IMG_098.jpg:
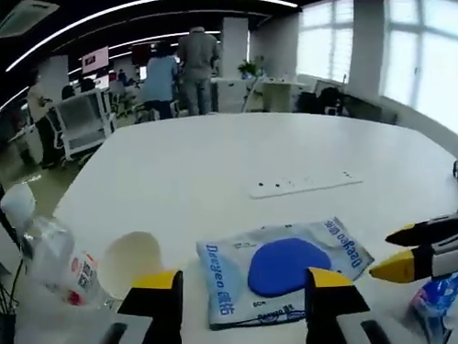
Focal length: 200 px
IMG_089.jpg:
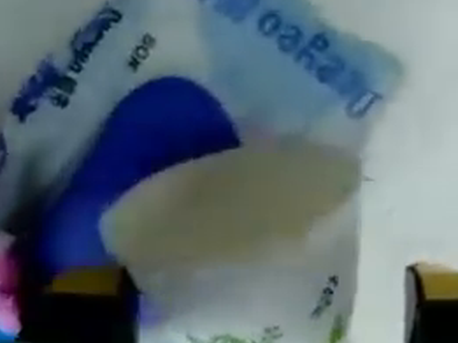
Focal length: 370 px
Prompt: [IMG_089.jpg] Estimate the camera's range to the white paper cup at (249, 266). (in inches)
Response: I'd estimate 3.2 inches.

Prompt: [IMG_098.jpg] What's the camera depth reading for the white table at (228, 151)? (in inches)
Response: That's 20.2 inches.

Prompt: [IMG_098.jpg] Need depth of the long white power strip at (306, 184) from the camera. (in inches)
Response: The camera is 15.2 inches from the long white power strip at (306, 184).

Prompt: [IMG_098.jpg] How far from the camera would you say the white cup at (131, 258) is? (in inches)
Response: About 6.0 inches from the camera.

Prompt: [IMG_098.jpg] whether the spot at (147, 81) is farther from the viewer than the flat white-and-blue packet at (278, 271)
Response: yes

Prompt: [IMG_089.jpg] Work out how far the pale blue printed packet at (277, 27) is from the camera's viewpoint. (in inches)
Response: Its depth is about 5.2 inches.

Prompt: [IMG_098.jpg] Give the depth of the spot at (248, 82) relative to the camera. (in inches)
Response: The camera is 107.2 inches from the spot at (248, 82).

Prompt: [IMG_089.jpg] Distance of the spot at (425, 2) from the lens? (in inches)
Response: I'd say 6.1 inches.

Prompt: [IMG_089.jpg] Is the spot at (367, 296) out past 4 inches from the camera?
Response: yes

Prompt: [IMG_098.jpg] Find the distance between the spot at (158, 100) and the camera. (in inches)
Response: It's 84.6 inches away.

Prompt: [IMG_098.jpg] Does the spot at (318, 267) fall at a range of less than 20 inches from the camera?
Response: yes

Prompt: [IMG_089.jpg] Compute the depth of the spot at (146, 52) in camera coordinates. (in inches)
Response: The depth is 5.1 inches.

